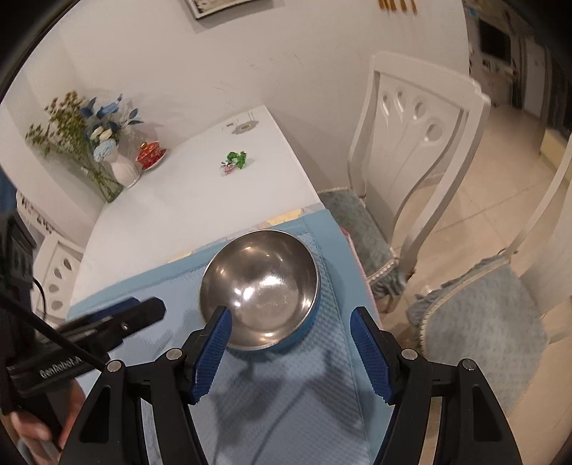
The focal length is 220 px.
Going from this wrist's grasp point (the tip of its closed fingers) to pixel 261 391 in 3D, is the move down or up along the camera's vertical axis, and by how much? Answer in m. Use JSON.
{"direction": "down", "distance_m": 0.105}

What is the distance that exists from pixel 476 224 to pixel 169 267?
1.462 m

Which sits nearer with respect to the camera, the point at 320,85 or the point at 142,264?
the point at 142,264

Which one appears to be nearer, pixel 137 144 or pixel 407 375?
pixel 407 375

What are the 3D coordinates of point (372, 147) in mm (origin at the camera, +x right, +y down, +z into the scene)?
(232, -293, 525)

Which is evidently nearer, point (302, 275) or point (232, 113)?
point (302, 275)

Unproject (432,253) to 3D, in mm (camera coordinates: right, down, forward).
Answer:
(748, -1, 966)

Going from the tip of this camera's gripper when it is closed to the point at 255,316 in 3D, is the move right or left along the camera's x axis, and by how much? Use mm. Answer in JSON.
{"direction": "left", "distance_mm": 33}

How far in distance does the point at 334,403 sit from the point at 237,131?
677 millimetres

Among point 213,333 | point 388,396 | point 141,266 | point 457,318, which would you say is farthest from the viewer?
point 457,318

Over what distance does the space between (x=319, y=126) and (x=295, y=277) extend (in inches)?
30.79

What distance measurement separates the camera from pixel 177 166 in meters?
0.573

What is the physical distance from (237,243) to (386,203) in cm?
46.6

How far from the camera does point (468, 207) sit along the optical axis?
1011 millimetres

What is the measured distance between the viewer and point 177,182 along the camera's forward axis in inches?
19.98

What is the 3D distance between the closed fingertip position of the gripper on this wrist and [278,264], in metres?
0.098

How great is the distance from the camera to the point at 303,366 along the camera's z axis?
199mm

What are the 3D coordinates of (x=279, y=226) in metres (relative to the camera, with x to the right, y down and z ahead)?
(-0.011, -0.037, 0.304)

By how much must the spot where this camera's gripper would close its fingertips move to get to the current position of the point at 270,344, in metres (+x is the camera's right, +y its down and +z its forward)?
(-0.015, 0.034, 0.031)

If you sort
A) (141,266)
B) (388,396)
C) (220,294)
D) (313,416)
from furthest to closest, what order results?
(141,266) > (220,294) > (313,416) > (388,396)

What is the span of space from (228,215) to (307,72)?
0.642 m

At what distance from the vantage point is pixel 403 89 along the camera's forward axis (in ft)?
1.103

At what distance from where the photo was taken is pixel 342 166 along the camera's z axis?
0.953 m

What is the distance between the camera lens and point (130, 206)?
0.544 meters

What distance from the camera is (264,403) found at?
0.187 meters

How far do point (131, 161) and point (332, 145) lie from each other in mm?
816

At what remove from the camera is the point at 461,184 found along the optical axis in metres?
1.103
